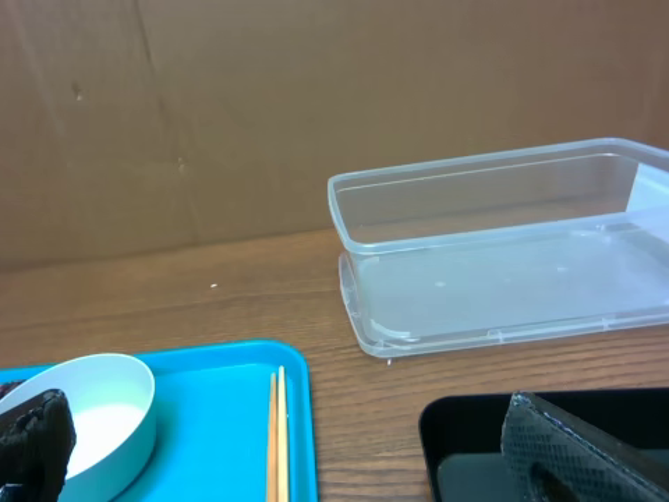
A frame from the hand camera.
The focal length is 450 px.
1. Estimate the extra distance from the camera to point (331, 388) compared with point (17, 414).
Approx. 28.7 cm
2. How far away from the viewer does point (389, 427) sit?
Approx. 32.0 cm
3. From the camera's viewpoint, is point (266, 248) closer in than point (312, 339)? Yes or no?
No
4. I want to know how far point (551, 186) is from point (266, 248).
Approx. 34.2 cm
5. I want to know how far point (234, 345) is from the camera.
Approx. 38.9 cm
